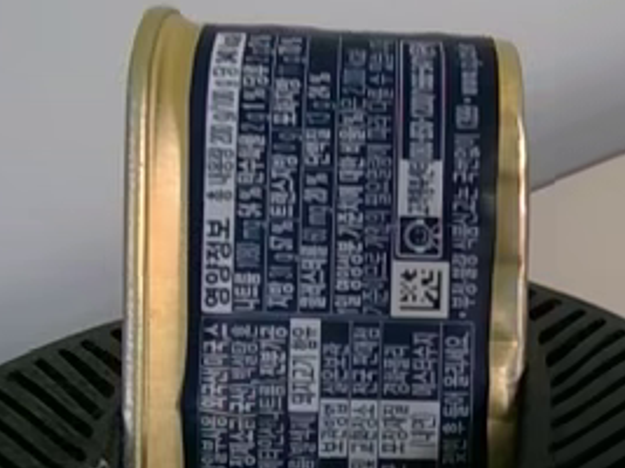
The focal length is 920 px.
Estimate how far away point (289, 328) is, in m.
0.10
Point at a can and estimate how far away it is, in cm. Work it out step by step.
Position in the image: (324, 183)
Edges: (124, 365), (519, 370)
Span in pixels = sqrt((519 - 124)^2 + (370 - 365)^2) = 395 px
Actual span: about 4.5 cm
Distance = focal length * actual span / span in pixels = 920 * 4.5 / 395 = 10.5 cm
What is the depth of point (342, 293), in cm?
10.5
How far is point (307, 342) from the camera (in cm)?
10.4
